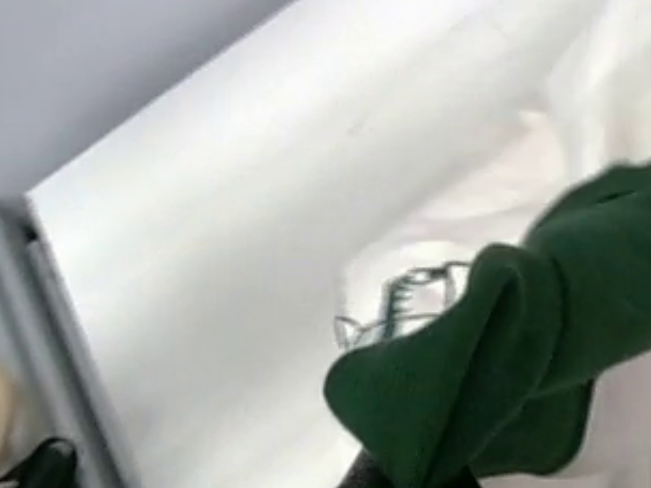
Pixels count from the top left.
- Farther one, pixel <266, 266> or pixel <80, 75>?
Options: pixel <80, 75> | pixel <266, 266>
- pixel <80, 75>
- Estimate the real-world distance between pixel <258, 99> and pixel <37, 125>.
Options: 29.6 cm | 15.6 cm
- 15.6 cm
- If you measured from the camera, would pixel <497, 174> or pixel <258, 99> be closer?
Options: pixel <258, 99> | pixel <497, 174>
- pixel <497, 174>
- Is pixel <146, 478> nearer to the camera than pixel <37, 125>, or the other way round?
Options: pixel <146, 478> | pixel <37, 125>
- pixel <146, 478>
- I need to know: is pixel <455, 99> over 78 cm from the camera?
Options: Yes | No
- No
